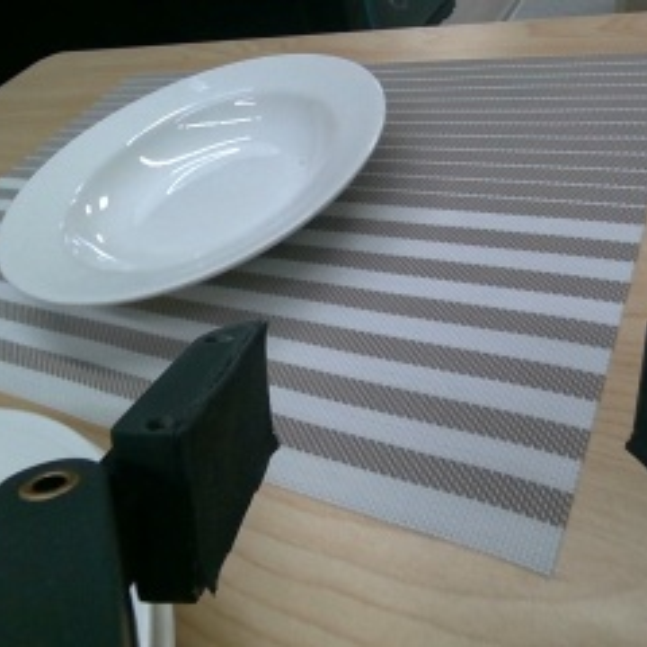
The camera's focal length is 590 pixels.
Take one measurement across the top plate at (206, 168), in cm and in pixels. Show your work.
True span ≈ 20.4 cm
Edge pixels: (0, 265), (381, 95)
Span in the image = √((381 − 0)² + (265 − 95)²) = 417 px
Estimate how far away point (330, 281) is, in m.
0.269
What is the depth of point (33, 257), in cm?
28.4
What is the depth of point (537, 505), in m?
0.177
